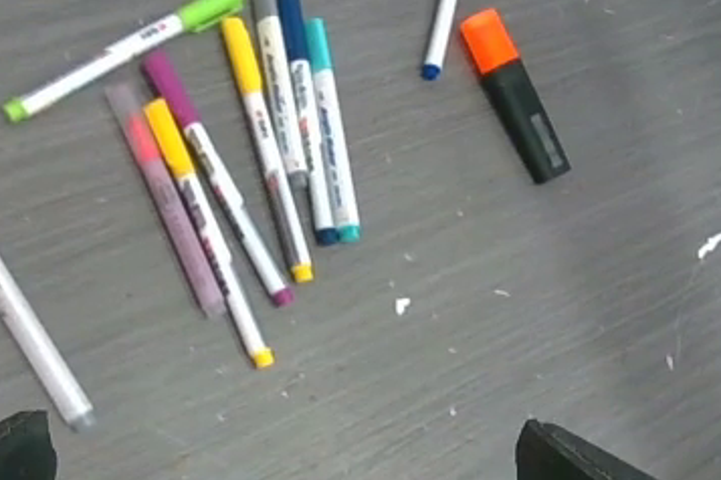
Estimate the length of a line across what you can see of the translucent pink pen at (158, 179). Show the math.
Real size ≈ 12.2 cm
Endpoints: (117, 85), (219, 316)
Size in pixels = √((219 - 117)² + (316 - 85)²) = 253 px
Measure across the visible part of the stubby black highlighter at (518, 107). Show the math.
Real size ≈ 10.4 cm
Endpoints: (474, 15), (551, 177)
Size in pixels = √((551 - 474)² + (177 - 15)²) = 179 px
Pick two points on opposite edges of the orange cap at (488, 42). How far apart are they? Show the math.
Real size ≈ 3.3 cm
Endpoints: (476, 14), (499, 65)
Size in pixels = √((499 - 476)² + (65 - 14)²) = 56 px
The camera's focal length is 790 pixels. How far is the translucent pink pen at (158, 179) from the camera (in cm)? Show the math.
Distance = focal length × real size / size in pixels = 790 × 12.2 / 253 = 38.1 cm
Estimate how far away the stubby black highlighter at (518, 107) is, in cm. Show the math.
Distance = focal length × real size / size in pixels = 790 × 10.4 / 179 = 45.9 cm
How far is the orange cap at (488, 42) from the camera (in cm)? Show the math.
Distance = focal length × real size / size in pixels = 790 × 3.3 / 56 = 46.6 cm
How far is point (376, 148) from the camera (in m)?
0.43
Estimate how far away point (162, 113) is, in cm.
38.2
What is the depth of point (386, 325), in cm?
41.8
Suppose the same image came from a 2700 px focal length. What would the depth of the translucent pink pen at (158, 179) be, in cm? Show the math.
Distance = focal length × real size / size in pixels = 2700 × 12.2 / 253 = 130.2 cm
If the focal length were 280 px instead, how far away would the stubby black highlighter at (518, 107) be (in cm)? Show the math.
Distance = focal length × real size / size in pixels = 280 × 10.4 / 179 = 16.3 cm
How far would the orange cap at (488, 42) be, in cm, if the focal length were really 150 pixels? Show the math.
Distance = focal length × real size / size in pixels = 150 × 3.3 / 56 = 8.8 cm
